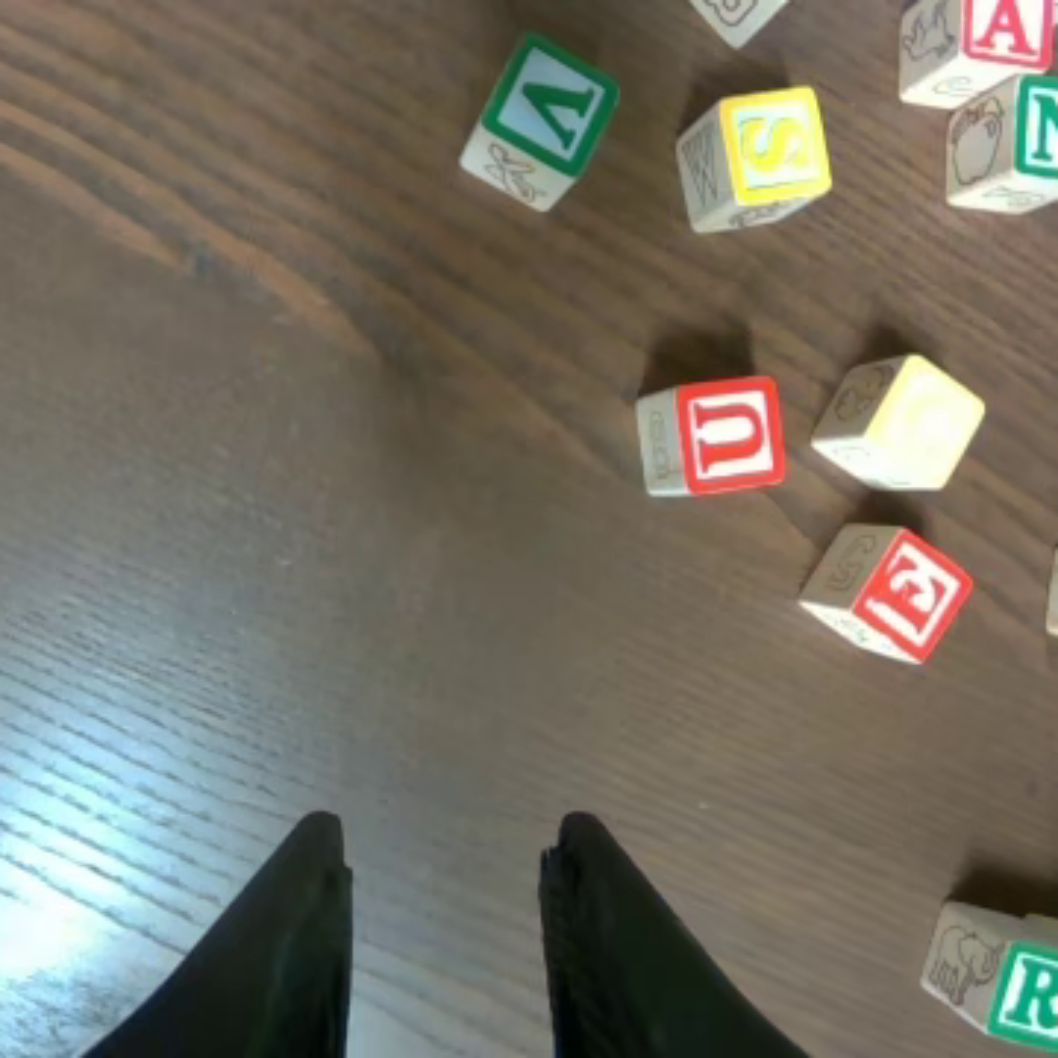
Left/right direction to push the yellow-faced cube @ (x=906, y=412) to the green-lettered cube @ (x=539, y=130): left.
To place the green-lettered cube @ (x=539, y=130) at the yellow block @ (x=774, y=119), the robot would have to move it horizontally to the right in the image.
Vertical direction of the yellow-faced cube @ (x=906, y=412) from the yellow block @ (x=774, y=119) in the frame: down
